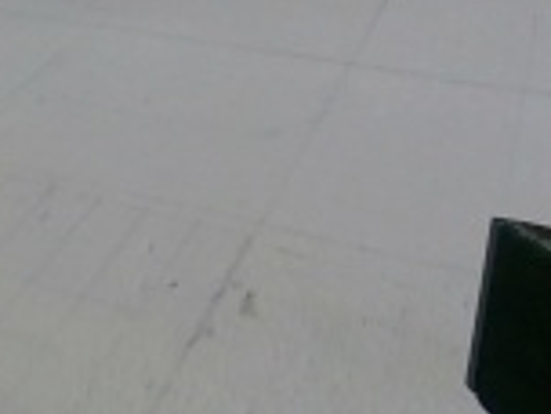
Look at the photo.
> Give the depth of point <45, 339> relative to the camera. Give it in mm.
It's about 229 mm away.
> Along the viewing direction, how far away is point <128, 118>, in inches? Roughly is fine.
Maybe 13 in.
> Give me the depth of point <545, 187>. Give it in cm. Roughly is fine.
That's 30 cm.
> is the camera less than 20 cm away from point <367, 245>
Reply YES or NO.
NO
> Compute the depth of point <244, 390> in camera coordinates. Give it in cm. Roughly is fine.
Somewhere near 22 cm.
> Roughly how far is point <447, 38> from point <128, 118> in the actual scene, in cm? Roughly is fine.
It's about 16 cm.
